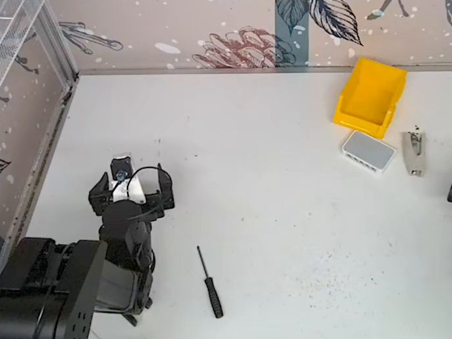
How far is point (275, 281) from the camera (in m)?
0.888
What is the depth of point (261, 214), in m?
0.972
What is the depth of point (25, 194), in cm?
106.4
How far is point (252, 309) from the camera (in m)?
0.857
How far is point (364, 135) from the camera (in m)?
1.078
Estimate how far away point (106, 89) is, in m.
1.225
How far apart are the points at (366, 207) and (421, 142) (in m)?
0.203
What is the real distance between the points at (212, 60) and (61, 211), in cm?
52.0
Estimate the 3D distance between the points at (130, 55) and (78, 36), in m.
0.133
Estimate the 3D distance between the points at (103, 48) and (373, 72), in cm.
69.0
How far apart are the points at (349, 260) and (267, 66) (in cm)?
56.3
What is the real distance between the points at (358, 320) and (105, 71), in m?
0.872
